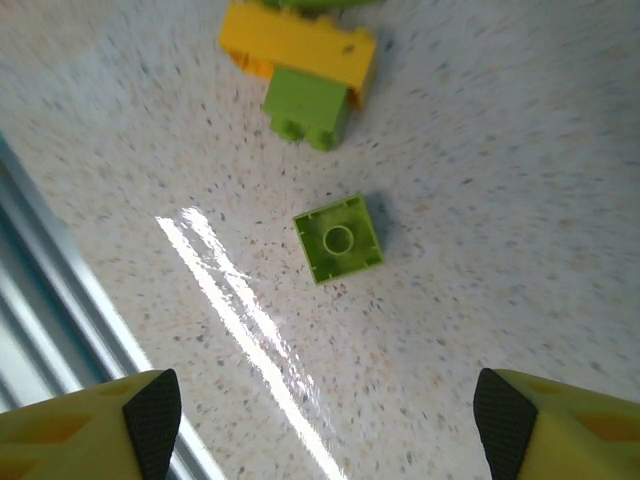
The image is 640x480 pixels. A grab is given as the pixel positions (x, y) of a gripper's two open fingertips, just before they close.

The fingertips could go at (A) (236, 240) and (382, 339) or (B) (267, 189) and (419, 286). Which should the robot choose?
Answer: B

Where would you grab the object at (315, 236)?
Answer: [[288, 256], [396, 218]]

